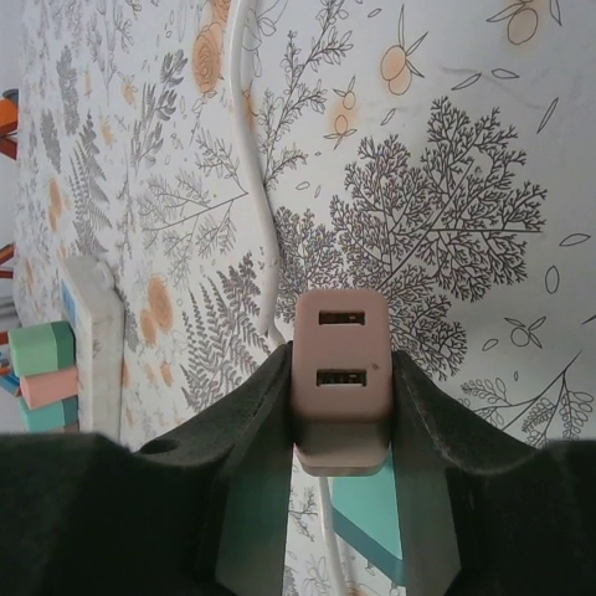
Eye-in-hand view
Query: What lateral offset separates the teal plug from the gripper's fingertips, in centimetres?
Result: right 0.6
